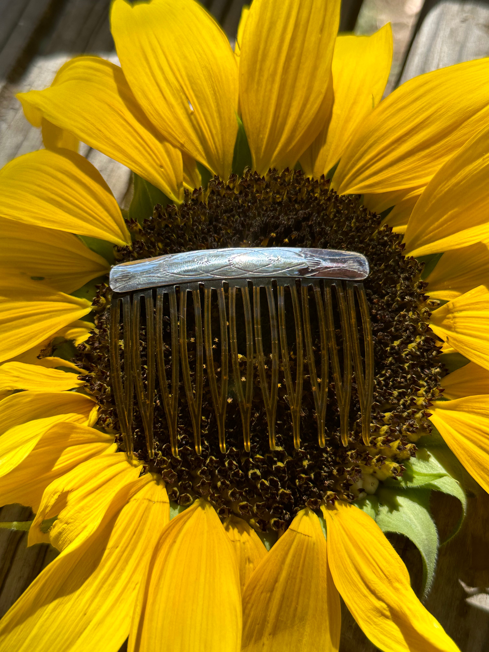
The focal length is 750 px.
Tell me how wide the sunflower head is. Use inches. A rough figure will do. Leave out the unit.
Answer: 4
Do you know how wide the tortoiseshell plastic comb located at <240, 337> is? Use inches. A rough figure will do. Leave out the unit.
Answer: 3
The comb tooth located at <209, 359>: how long? Use inches. A rough figure will do. Leave out the unit.
Answer: 2
